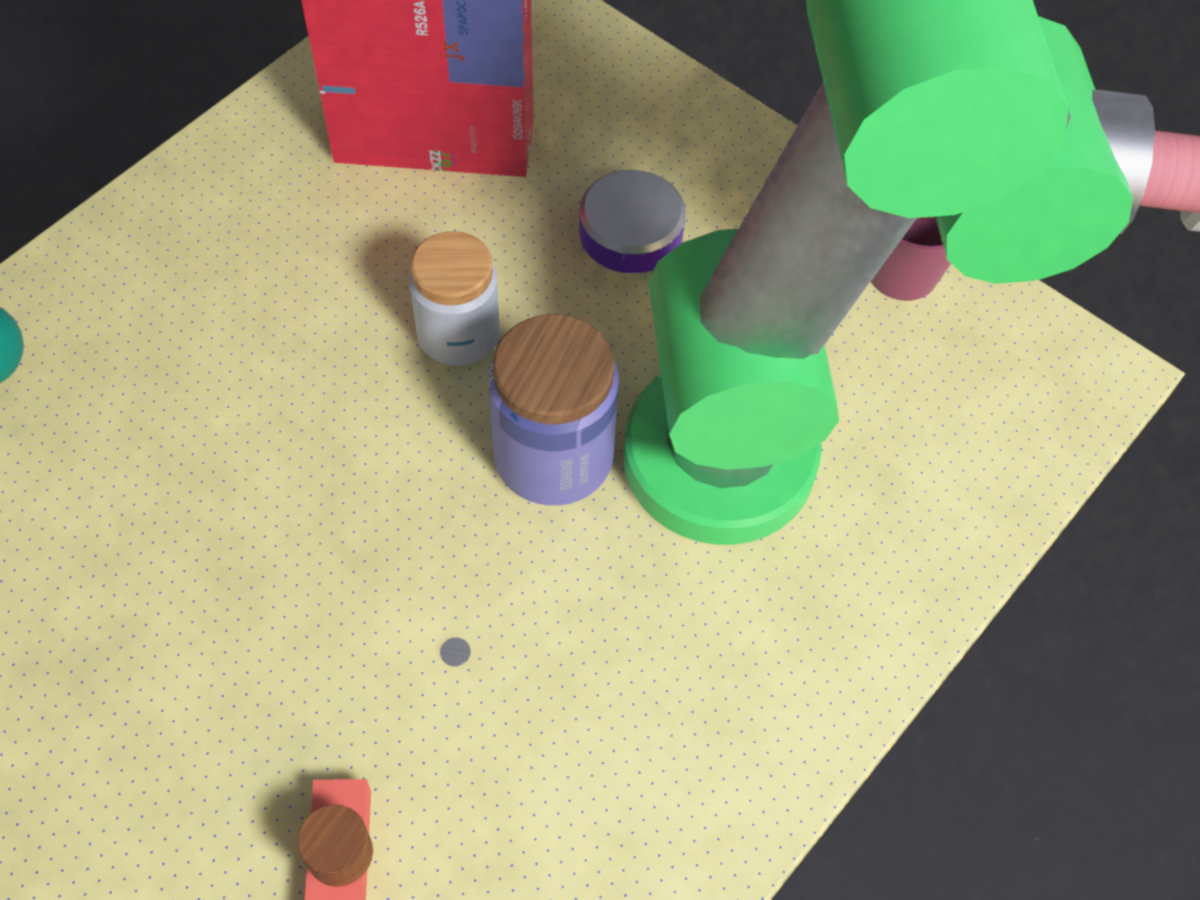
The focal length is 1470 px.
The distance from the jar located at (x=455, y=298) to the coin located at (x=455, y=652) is 25.2cm.
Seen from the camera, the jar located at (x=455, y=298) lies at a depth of 105.7cm.
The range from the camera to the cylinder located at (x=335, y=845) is 89.0cm.
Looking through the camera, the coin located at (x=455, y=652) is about 101.7cm away.
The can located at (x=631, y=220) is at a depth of 116.6cm.
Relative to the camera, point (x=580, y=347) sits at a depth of 99.2cm.
